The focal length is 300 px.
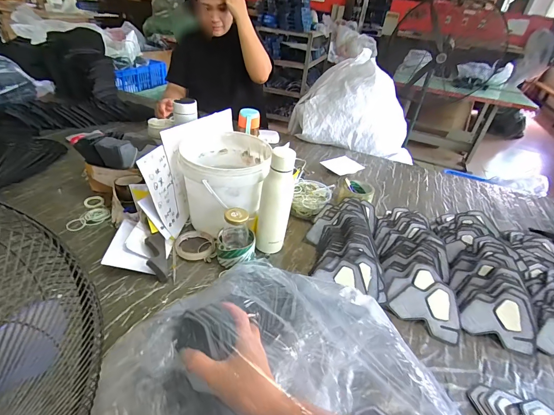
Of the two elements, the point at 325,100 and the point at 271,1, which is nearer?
the point at 325,100

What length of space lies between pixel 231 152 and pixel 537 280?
2.432 feet

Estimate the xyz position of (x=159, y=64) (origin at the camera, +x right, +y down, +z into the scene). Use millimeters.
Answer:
(-731, -889, 1892)

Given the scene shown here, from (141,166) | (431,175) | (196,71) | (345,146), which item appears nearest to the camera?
(141,166)

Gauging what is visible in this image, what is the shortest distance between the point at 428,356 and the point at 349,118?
0.832 metres

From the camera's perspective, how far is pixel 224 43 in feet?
4.138

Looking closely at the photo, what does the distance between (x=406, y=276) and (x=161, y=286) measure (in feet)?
1.601

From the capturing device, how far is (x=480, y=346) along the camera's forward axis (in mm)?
569

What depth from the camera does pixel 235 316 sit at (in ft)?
1.315

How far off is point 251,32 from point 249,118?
1.528ft

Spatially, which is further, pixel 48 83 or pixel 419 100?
pixel 419 100

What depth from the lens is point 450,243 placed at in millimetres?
724

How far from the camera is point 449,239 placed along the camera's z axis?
2.417 feet

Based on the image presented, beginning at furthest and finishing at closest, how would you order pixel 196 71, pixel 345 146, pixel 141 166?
pixel 196 71 > pixel 345 146 > pixel 141 166

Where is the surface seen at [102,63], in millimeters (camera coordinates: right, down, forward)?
(-704, -580, 1227)

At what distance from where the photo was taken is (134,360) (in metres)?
0.364

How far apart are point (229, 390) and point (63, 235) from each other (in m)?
0.567

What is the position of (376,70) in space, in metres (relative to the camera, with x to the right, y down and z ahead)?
(0.362, -0.500, 1.112)

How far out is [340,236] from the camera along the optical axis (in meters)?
0.678

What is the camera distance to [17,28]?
1.359m

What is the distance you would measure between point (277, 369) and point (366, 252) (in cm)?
27.5

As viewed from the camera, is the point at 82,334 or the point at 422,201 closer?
the point at 82,334

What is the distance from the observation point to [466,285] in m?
0.617
